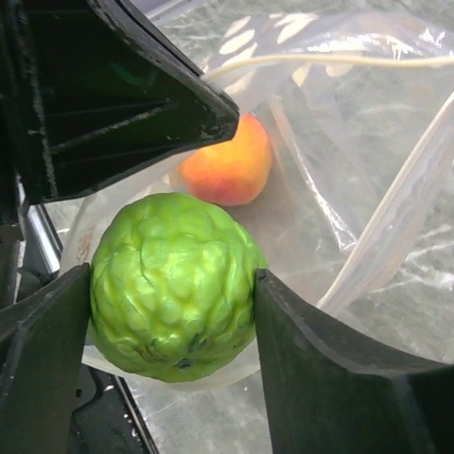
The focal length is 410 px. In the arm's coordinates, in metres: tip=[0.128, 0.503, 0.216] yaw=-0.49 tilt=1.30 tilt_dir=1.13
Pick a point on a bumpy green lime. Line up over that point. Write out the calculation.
Bumpy green lime: pixel (172, 303)
Going straight down, the gripper lands at: (172, 276)
Error right in the picture ~ 0.006 m
Error up in the picture ~ -0.015 m
Picture right, in the arm's axes = (cos(yaw), sin(yaw)) = (cos(-0.49), sin(-0.49)) = (0.882, -0.471)
Picture up, in the arm's axes = (-sin(yaw), cos(yaw)) = (0.471, 0.882)
Move = error right * picture right + error up * picture up = 0.006 * (0.882, -0.471) + (-0.015) * (0.471, 0.882) = (-0.002, -0.016) m
Target = tip + move = (0.128, 0.503) + (-0.002, -0.016) = (0.126, 0.487) m
Length of the move = sqrt((-0.002)**2 + (-0.016)**2) = 0.016 m
Lined up before the move (within 0.02 m)? 0.016 < 0.02, so yes
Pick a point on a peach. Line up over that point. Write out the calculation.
Peach: pixel (230, 165)
Going straight down, the gripper lands at: (172, 276)
Error right in the picture ~ 0.015 m
Error up in the picture ~ 0.120 m
Picture right, in the arm's axes = (cos(yaw), sin(yaw)) = (cos(-0.49), sin(-0.49)) = (0.882, -0.471)
Picture up, in the arm's axes = (-sin(yaw), cos(yaw)) = (0.471, 0.882)
Move = error right * picture right + error up * picture up = 0.015 * (0.882, -0.471) + 0.120 * (0.471, 0.882) = (0.070, 0.099) m
Target = tip + move = (0.128, 0.503) + (0.070, 0.099) = (0.198, 0.602) m
Length of the move = sqrt(0.070**2 + 0.099**2) = 0.121 m
Lined up before the move (within 0.02 m)? 0.121 >= 0.02, so no
